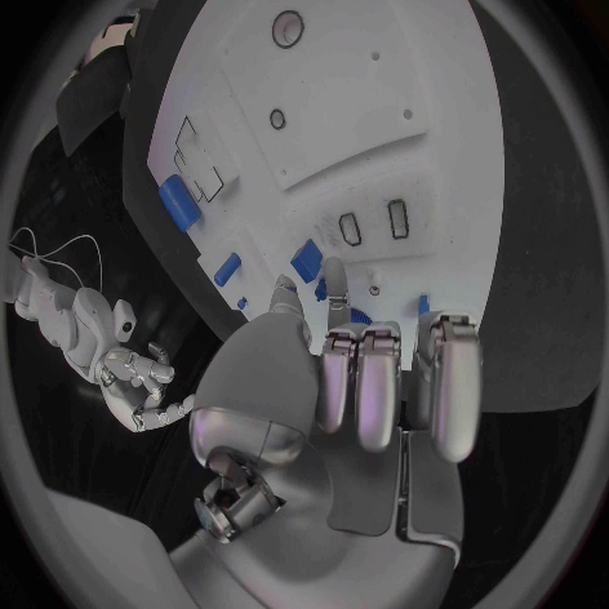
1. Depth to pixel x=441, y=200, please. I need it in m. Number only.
0.084
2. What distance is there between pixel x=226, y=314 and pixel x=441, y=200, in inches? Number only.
17.7
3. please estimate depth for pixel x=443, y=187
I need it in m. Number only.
0.079
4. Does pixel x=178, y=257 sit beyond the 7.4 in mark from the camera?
Yep
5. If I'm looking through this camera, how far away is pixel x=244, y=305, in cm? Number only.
26.6
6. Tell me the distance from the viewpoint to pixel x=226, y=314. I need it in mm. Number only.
420
